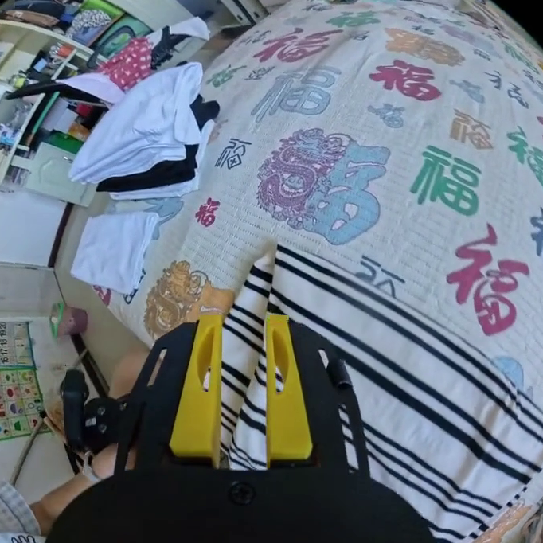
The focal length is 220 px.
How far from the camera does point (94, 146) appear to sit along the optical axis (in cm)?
29.4

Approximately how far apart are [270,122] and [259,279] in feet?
0.853

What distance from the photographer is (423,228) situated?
8.60 inches

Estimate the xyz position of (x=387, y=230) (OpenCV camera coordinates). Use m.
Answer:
(0.128, -0.050, 0.234)

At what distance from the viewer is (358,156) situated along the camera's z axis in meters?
0.265

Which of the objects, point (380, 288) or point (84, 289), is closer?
point (380, 288)

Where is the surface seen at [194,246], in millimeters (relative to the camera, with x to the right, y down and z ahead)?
(-118, -42, 336)

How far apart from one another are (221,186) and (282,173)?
0.324ft

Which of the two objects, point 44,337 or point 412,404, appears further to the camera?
point 44,337

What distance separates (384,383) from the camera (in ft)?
0.653

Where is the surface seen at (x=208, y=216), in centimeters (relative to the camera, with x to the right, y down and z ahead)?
(-9.6, -8.8, 33.7)

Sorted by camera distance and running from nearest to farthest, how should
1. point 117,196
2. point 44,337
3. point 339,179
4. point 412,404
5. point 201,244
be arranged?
1. point 412,404
2. point 339,179
3. point 201,244
4. point 117,196
5. point 44,337

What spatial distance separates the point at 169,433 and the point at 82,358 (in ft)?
5.806

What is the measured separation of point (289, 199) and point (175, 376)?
26.1 centimetres

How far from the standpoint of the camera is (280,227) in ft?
0.939

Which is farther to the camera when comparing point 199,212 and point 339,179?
point 199,212

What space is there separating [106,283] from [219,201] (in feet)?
0.949

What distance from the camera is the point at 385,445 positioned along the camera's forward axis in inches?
7.01

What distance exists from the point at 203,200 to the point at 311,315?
0.249 metres

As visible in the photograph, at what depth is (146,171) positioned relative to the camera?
0.342 meters

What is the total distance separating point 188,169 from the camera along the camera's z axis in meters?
0.336

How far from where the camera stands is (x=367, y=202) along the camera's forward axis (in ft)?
0.819

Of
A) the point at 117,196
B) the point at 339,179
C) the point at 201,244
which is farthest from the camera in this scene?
the point at 117,196
